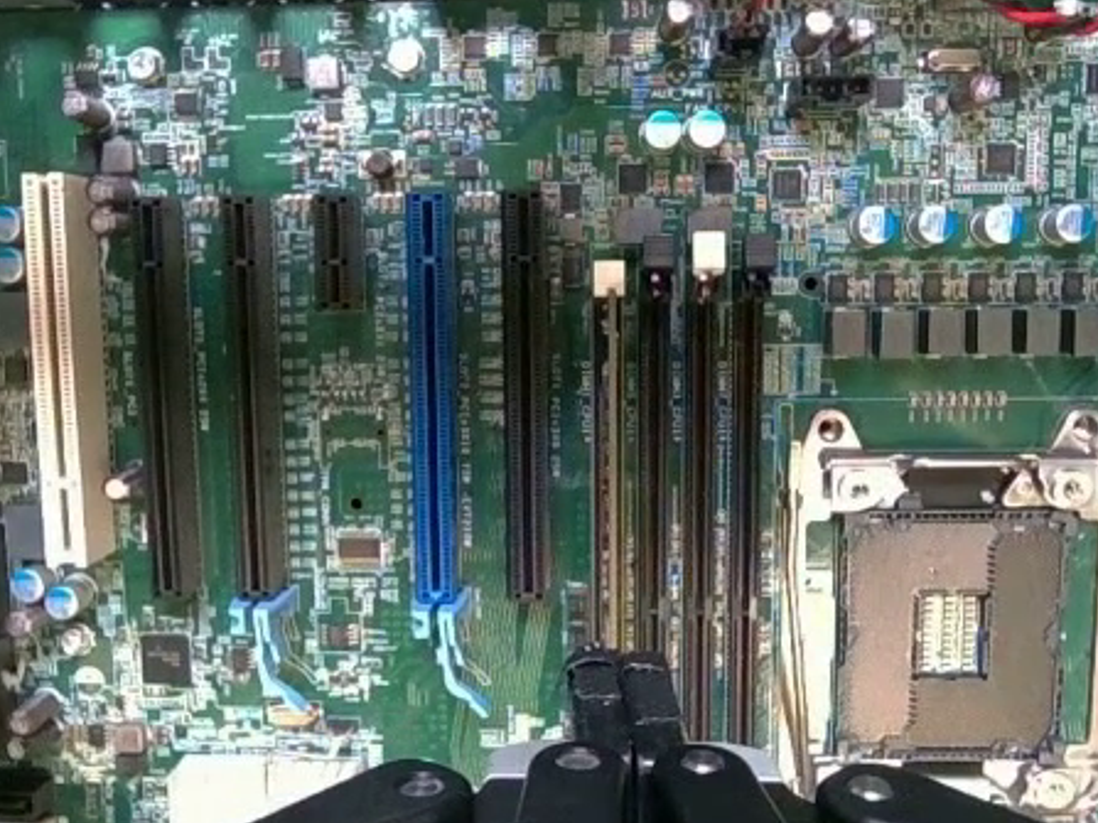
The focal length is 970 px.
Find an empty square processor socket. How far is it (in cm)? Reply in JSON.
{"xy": [944, 627], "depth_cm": 21.8}
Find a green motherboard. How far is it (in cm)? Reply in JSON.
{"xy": [364, 438], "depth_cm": 22.1}
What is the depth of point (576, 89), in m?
0.211
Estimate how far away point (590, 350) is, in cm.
21.5
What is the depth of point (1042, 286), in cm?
21.0
